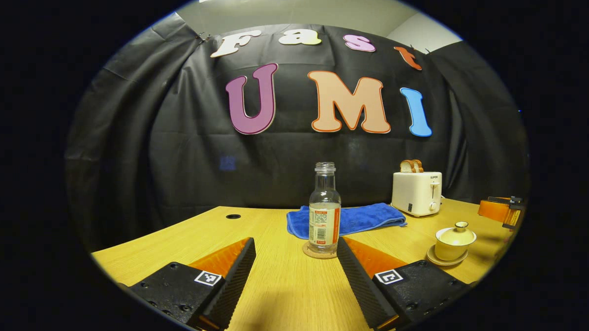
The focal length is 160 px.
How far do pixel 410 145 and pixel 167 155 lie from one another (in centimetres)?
106.8

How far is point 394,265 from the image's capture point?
72 mm

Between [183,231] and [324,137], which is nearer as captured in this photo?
[183,231]

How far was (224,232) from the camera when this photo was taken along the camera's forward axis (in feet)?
1.162

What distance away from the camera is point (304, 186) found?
0.582 meters

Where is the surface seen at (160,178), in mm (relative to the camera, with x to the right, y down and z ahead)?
(-603, 56, 513)

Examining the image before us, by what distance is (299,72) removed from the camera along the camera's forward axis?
0.556 m

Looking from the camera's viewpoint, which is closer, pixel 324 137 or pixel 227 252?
pixel 227 252

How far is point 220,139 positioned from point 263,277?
1.862ft

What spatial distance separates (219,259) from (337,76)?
0.715m

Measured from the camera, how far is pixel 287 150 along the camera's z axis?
0.573 metres

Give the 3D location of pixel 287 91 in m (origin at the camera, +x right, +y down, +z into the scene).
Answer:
(-0.029, -0.330, 0.557)

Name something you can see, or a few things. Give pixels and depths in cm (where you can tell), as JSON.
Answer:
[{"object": "teacup", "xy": [454, 238]}, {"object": "bench", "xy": [276, 297]}, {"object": "bottle", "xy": [324, 208], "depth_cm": 25.0}]

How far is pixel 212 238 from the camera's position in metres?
0.311

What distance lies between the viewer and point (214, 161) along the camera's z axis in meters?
0.588

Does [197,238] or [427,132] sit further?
[427,132]

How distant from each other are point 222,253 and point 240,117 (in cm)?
56.5

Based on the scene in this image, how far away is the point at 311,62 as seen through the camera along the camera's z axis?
55.7 centimetres
